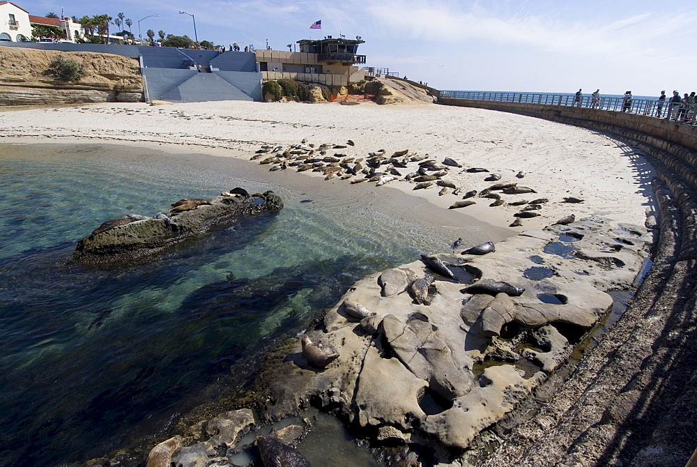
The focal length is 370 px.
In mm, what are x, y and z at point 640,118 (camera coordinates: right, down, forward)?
(17166, -6789, 21828)

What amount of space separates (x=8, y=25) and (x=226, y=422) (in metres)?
73.7

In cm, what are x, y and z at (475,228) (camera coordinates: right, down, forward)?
(362, -15, 1055)

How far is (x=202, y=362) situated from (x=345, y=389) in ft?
7.37

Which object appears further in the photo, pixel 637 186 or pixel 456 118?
pixel 456 118

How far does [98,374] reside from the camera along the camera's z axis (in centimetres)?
528

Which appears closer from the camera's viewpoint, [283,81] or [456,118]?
[456,118]

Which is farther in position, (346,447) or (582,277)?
(582,277)

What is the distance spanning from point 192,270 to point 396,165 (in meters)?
10.7

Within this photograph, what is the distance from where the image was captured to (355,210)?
40.1 feet

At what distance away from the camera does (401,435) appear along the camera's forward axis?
408cm

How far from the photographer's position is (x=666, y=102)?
1906cm

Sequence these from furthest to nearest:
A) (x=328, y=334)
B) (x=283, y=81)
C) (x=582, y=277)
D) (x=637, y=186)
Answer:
(x=283, y=81), (x=637, y=186), (x=582, y=277), (x=328, y=334)

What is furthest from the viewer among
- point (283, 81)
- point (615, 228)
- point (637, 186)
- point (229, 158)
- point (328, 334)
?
point (283, 81)

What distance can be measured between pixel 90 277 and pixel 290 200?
22.5ft

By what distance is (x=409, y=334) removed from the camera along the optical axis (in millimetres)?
5426

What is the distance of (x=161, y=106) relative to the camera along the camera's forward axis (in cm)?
3284

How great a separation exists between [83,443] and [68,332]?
265 cm

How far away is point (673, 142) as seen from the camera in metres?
16.7

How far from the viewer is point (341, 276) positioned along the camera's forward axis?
803 cm

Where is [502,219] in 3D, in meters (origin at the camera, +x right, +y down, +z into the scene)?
(4.58, -0.40, 11.00)

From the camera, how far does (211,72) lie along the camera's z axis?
1524 inches

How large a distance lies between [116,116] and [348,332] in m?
31.5
